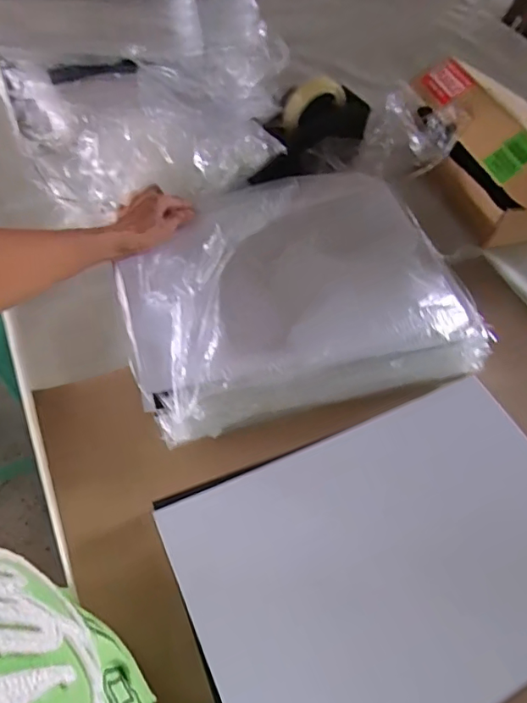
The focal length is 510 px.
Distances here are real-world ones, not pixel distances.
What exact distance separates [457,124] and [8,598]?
0.79 metres

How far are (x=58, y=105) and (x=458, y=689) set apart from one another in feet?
2.60

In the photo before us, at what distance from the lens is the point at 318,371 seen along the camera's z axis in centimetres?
53.8

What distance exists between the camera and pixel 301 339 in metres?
0.55

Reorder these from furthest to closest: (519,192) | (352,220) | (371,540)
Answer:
(519,192), (352,220), (371,540)

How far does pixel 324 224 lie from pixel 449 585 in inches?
16.76

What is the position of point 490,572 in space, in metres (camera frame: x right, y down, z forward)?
(0.208, 0.203, 0.465)

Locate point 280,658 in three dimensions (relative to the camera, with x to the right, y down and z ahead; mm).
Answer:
(14, 261, 432)

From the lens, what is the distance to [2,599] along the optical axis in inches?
7.64

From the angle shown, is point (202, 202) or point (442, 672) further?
point (202, 202)

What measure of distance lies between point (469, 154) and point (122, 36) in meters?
0.50

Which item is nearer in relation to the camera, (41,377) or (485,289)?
(41,377)

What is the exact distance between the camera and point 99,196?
0.65 meters

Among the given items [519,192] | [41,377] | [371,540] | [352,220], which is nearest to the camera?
[371,540]

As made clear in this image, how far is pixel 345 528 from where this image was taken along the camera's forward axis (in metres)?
0.49

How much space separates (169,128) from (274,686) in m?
0.63

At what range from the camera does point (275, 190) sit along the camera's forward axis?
0.67m

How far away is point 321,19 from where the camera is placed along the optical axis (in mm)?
1261

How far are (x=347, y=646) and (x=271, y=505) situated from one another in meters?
0.14

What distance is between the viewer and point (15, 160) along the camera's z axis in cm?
81.9

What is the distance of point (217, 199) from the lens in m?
0.66

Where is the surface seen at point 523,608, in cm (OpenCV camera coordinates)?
(22.8, 22.6, 44.7)

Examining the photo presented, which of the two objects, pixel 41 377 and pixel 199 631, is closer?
pixel 199 631
